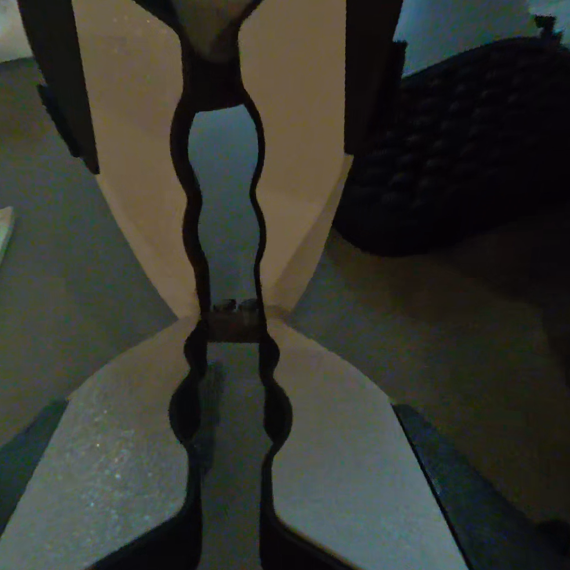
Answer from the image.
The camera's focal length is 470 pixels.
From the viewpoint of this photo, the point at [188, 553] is 7 centimetres away.
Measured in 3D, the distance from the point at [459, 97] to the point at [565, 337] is 16 centimetres.
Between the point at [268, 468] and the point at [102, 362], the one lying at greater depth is the point at [102, 362].
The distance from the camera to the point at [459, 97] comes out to 33 centimetres.
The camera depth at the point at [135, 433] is 8 centimetres.
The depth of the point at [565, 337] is 25 centimetres.
